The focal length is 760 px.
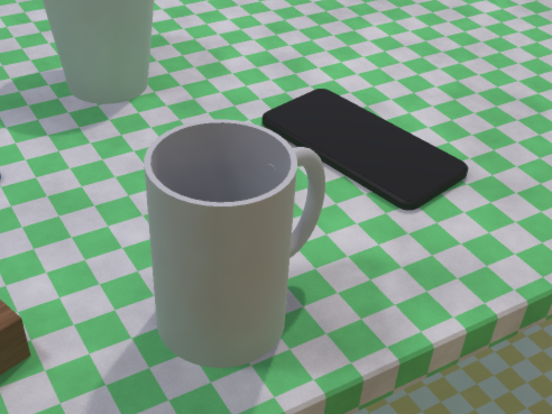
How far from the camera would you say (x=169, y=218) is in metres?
0.346

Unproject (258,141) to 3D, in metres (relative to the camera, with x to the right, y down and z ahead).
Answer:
(-0.009, -0.033, 0.389)

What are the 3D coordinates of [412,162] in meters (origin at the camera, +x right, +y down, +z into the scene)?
(0.098, -0.032, 0.547)

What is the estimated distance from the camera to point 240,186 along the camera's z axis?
0.411 metres

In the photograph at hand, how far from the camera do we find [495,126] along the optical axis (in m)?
0.608

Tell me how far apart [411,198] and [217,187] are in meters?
0.159

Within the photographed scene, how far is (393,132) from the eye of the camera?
22.73 inches

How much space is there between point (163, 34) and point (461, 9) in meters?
0.306

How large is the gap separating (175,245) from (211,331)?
0.181 ft

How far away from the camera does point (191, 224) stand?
0.341 meters

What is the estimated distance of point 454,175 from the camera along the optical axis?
1.761ft

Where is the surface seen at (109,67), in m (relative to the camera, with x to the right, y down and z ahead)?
(-0.127, -0.106, 0.584)

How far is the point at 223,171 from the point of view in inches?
15.98

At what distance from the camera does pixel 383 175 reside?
0.532 metres

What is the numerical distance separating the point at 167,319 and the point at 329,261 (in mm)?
121

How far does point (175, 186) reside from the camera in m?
0.398
